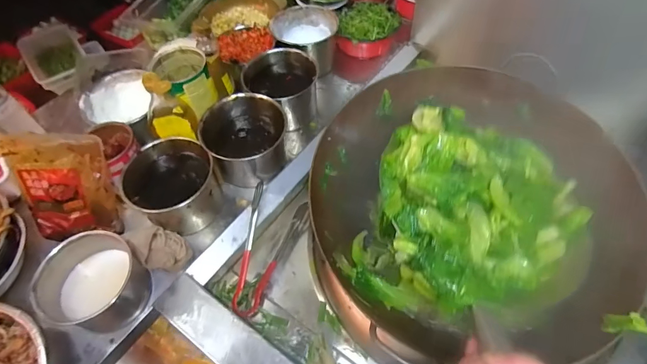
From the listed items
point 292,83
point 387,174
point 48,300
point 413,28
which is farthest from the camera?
point 413,28

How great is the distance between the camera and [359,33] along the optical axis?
86.8 centimetres

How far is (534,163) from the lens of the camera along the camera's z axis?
0.563 m

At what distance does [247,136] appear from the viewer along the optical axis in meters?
0.746

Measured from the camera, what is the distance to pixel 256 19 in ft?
3.306

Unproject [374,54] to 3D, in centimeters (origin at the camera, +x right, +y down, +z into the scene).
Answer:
(12.1, -30.4, 90.6)

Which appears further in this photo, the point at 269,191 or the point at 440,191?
the point at 269,191

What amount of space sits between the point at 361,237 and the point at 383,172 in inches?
5.48

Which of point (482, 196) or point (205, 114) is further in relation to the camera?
point (205, 114)

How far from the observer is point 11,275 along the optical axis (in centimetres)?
59.9

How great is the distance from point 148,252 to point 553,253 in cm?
61.5

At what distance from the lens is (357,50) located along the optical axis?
2.923 feet

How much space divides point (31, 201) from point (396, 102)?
0.648m

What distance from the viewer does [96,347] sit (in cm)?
58.7

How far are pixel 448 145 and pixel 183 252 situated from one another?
17.90 inches

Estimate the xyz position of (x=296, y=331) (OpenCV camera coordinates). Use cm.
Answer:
(-4.3, 24.3, 61.7)

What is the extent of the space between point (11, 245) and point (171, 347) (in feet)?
1.993

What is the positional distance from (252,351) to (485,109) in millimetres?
576

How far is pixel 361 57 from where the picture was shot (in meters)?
0.908

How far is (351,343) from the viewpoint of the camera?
0.609 metres

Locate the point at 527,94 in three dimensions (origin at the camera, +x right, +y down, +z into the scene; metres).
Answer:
(0.366, -0.158, 0.684)

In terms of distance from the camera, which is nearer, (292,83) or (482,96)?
(482,96)

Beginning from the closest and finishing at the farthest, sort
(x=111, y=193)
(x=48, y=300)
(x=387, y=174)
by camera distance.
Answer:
(x=387, y=174)
(x=48, y=300)
(x=111, y=193)
